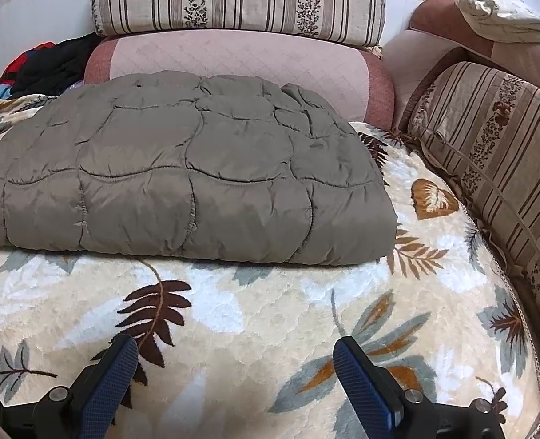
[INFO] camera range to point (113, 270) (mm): 227
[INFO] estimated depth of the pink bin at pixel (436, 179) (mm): Not found
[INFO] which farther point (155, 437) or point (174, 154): point (174, 154)
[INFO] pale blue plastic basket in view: No
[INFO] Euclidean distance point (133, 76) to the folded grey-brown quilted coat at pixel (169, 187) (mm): 281
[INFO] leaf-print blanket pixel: (249, 321)
